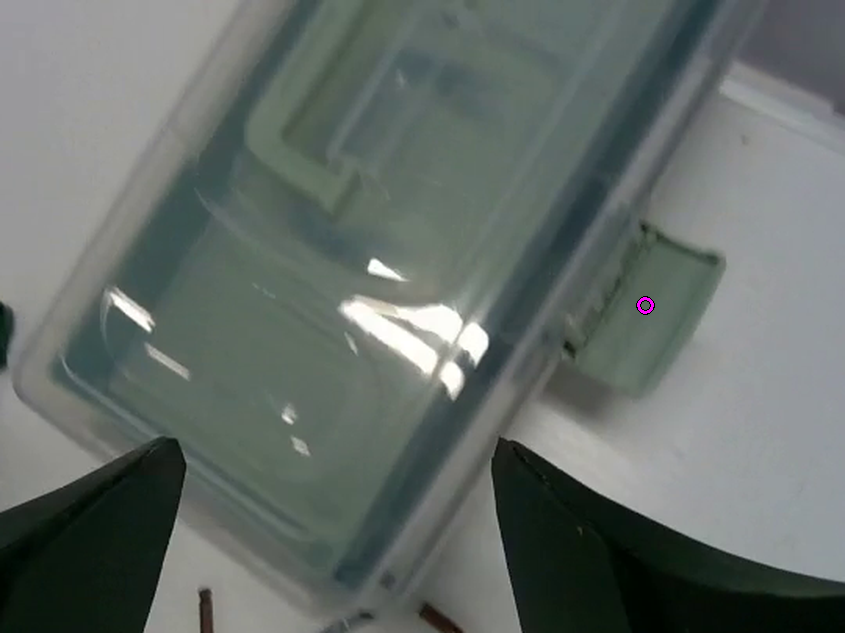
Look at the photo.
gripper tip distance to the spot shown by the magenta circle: 0.244m.
